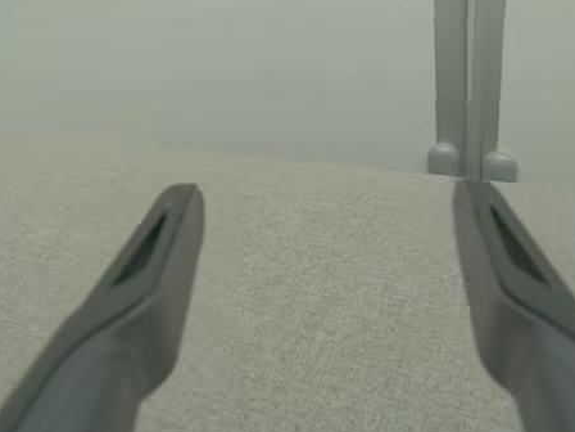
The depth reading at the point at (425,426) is 28.8 cm.
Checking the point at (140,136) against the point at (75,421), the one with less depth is the point at (75,421).
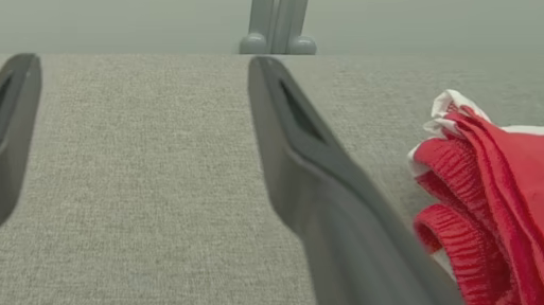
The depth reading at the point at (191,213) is 28.3 cm.
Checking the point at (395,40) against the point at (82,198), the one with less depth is the point at (82,198).
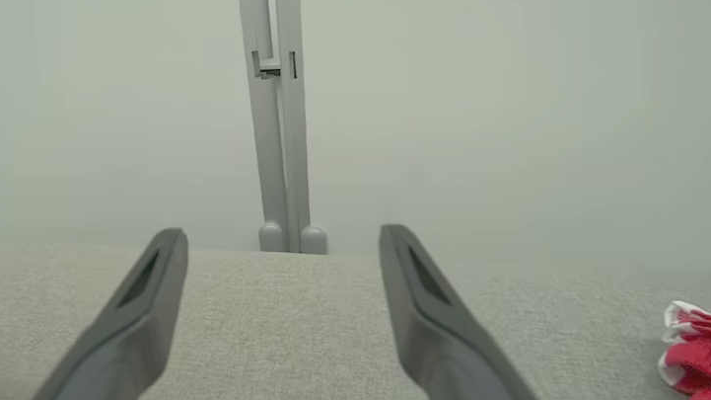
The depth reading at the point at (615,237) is 70.5 cm.
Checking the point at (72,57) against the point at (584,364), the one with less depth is the point at (584,364).
